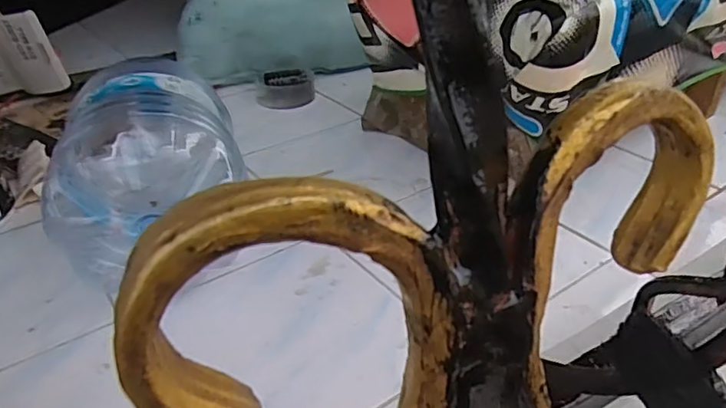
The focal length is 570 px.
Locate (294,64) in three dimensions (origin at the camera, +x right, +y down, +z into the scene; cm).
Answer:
(-16.9, -34.3, 139.6)

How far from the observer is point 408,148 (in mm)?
1115

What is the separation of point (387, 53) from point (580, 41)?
1.230 feet

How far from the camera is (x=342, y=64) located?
4.702 ft

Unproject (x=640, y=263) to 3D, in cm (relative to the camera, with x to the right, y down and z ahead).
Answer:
(6.2, 1.3, 12.6)

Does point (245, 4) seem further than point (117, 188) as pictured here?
Yes

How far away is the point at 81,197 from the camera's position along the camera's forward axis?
631mm

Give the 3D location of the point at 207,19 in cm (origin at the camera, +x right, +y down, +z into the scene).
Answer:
(-34.8, -41.4, 127.0)

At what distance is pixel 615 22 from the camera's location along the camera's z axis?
74.0 cm

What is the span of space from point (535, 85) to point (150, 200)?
501 mm

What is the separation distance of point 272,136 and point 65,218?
0.577m

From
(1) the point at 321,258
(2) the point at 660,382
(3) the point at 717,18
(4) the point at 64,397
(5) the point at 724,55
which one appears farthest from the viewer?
(5) the point at 724,55

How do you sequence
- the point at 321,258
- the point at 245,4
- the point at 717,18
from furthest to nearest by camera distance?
the point at 245,4 → the point at 717,18 → the point at 321,258

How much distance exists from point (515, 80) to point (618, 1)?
160mm

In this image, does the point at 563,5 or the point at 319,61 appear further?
the point at 319,61

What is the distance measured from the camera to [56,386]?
59.9cm

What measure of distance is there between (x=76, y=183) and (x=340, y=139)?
0.603 meters

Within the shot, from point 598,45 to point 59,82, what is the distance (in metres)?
1.110

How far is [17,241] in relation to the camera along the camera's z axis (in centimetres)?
91.1

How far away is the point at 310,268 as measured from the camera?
76.7 centimetres

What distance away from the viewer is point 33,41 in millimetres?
1193

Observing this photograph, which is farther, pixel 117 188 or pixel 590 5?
pixel 590 5

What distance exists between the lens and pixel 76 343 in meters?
0.668
